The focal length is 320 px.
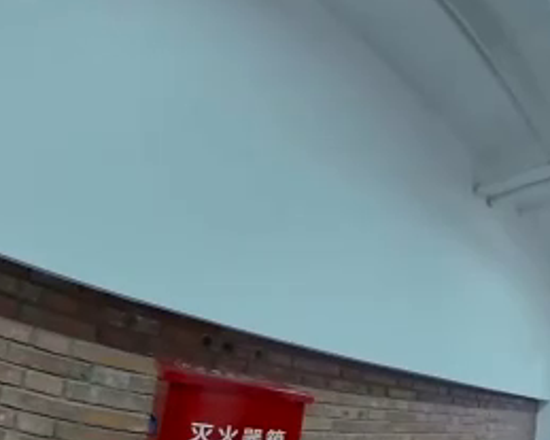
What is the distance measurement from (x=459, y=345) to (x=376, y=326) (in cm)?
69.3

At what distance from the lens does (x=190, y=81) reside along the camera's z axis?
1140mm

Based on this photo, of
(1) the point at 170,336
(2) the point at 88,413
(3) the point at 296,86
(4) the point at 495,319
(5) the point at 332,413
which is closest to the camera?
(2) the point at 88,413

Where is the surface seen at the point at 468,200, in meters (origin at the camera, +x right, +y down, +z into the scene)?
(1.272, -0.183, 1.925)

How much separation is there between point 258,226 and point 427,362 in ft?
3.37

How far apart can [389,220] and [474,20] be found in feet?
4.47

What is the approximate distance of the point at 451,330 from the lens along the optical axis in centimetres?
146.1

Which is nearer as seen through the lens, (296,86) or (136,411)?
(136,411)

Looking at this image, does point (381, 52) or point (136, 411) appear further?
point (381, 52)

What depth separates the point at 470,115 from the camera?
1957 mm

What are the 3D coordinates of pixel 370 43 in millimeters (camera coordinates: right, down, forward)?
(496, -1057, 1799)

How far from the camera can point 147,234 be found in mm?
925

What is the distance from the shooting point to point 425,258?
1511 mm

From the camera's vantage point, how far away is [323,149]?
136.1 cm

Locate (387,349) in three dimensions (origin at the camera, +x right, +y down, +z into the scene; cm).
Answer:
(45.7, 53.9, 120.5)

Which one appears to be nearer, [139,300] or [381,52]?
[139,300]

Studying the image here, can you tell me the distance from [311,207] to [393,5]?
1.25 metres

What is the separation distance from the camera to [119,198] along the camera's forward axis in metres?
0.92

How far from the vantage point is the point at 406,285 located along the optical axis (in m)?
1.38

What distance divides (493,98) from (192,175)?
6.286ft

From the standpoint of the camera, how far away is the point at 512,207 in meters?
2.38

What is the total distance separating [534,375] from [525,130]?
2.08 meters

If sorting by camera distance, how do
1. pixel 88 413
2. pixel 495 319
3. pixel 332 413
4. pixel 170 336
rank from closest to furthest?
pixel 88 413 → pixel 170 336 → pixel 332 413 → pixel 495 319
